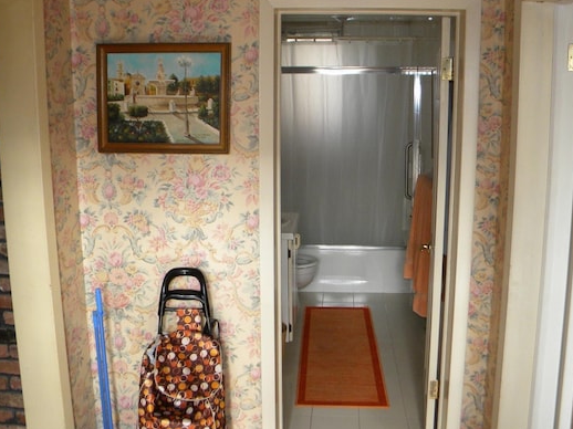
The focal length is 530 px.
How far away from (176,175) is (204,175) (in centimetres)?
12

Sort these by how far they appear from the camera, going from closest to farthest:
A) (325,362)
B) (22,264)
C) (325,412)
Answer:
(22,264), (325,412), (325,362)

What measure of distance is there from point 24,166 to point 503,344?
6.21 ft

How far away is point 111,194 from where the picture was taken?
2272 mm

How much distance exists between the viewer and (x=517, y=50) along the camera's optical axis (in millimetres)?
1866

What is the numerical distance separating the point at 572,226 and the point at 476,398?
0.87 meters

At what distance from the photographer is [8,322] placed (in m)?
2.18

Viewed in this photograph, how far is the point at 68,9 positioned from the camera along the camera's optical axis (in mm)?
2126

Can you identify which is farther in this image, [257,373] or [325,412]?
[325,412]

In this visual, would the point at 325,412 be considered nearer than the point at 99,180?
No

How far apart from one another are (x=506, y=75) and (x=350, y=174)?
263cm

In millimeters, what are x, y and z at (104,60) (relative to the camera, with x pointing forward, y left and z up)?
(2137, 720, 612)

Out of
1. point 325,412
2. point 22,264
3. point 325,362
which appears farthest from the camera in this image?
point 325,362

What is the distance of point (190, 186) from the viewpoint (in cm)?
223

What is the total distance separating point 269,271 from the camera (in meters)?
2.26

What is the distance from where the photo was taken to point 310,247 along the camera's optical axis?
15.7 ft

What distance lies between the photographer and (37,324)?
2080 mm

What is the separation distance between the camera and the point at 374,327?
3.97m

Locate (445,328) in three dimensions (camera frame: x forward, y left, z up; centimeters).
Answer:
(231, -69, -50)

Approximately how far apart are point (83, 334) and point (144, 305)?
278 millimetres

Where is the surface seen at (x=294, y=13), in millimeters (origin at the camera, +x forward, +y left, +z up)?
(2116, -33, 800)

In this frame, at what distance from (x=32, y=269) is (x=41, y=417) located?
0.61m
